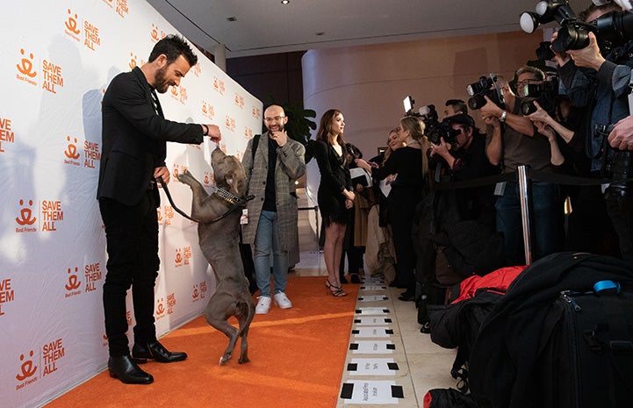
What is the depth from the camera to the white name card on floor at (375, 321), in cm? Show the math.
Opposite edges: (353, 321), (392, 321)
Real size across the line of sight ≈ 29.0 cm
Apparent size = 392 − 353 = 39 px
Focal length ≈ 450 px
Distance = focal length × real size / apparent size = 450 × 29.0 / 39 = 334.6 cm
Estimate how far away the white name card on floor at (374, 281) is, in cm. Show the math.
Opposite edges: (363, 280), (384, 281)
Real size across the line of sight ≈ 25.0 cm
Apparent size = √((384 − 363)² + (281 − 280)²) = 21 px
Distance = focal length × real size / apparent size = 450 × 25.0 / 21 = 535.7 cm
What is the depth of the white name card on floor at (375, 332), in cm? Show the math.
Opposite edges: (351, 332), (393, 332)
Real size across the line of sight ≈ 28.5 cm
Apparent size = 393 − 351 = 42 px
Distance = focal length × real size / apparent size = 450 × 28.5 / 42 = 305.4 cm
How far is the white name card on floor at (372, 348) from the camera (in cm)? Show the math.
Opposite edges: (349, 347), (395, 347)
Real size across the line of sight ≈ 28.2 cm
Apparent size = 395 − 349 = 46 px
Distance = focal length × real size / apparent size = 450 × 28.2 / 46 = 275.9 cm
